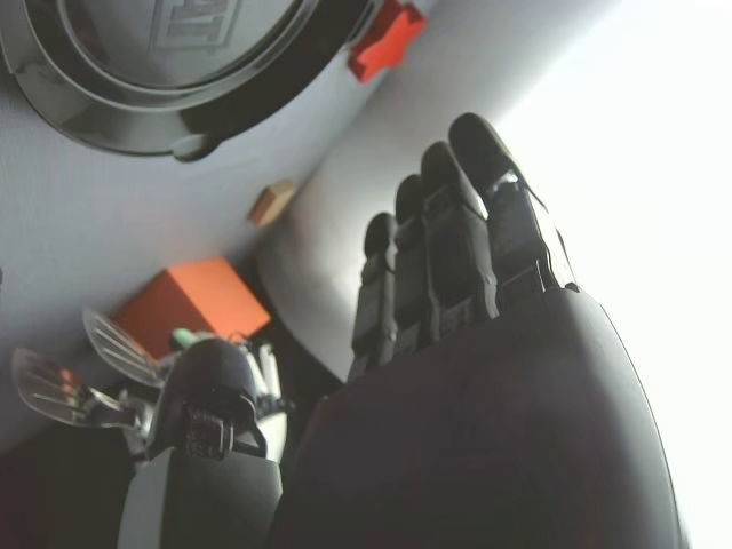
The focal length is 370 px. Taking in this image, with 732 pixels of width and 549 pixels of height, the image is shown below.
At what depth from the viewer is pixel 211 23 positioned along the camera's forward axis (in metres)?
0.167

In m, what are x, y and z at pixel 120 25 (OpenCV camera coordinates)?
(-0.104, -0.102, 0.141)

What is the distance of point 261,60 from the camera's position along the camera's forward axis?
0.677 ft

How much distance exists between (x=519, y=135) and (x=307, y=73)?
0.214 m

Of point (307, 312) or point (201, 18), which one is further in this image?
point (307, 312)

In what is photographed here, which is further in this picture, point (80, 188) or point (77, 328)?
point (77, 328)

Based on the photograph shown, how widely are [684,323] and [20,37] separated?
51.4 cm

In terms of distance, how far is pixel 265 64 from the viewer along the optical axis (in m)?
0.212

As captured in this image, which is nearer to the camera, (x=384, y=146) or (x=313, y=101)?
(x=313, y=101)

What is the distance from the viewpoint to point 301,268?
54.1 centimetres

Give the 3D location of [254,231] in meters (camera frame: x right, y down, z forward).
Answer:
(-0.174, -0.077, 0.479)

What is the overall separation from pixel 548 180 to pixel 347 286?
281 mm

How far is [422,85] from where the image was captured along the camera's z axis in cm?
34.4

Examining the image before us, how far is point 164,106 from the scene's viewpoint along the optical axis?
0.606 ft

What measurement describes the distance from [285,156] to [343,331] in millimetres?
282

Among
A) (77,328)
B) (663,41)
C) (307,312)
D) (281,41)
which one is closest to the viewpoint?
(281,41)

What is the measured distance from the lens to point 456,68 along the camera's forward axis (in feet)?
1.072

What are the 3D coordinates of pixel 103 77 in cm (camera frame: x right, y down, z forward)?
(-11.8, -8.8, 15.2)

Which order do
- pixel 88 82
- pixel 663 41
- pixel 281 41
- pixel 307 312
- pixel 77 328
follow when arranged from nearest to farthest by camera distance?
pixel 88 82 → pixel 281 41 → pixel 663 41 → pixel 77 328 → pixel 307 312

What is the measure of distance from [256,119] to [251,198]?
173 millimetres

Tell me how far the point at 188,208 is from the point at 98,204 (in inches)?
3.29

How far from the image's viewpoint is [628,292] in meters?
0.395

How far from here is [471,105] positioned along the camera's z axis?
34.5cm
